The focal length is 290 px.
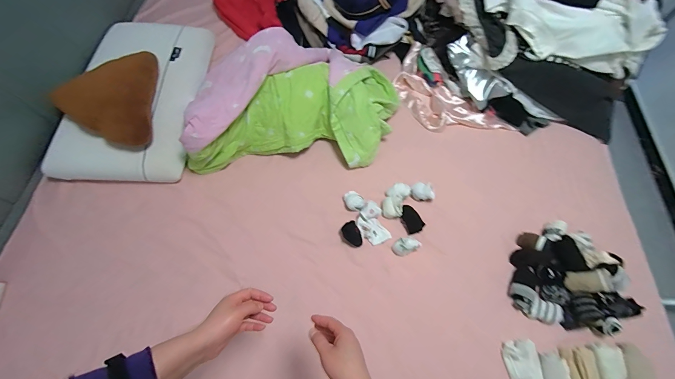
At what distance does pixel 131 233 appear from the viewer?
0.914 m

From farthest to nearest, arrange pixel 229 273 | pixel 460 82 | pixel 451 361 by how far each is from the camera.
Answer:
pixel 460 82 > pixel 229 273 > pixel 451 361

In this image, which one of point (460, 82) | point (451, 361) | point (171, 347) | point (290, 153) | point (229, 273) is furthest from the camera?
point (460, 82)

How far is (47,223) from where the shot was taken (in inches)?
35.05

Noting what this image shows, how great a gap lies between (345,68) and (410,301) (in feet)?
2.538

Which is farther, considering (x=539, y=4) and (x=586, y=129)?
(x=586, y=129)

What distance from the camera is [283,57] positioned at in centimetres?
92.7

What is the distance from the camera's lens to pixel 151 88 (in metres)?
0.928

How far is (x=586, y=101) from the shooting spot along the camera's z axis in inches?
45.38

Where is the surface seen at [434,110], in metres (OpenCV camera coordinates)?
(0.373, -0.302, 1.123)

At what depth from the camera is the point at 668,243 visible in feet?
5.246

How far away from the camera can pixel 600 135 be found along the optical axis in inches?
45.46

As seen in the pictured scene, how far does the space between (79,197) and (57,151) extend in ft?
0.540

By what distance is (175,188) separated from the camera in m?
0.980

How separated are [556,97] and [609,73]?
0.209 metres

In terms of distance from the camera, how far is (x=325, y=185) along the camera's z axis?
1027mm

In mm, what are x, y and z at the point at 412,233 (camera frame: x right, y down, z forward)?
(242, 141, 940)

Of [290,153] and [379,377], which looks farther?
[290,153]

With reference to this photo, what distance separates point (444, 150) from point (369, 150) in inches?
11.99

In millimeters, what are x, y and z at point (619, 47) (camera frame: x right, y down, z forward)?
(922, -465, 956)

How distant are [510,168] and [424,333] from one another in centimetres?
66.3

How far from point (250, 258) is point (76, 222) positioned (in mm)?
535

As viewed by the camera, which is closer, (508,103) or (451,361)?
(451,361)
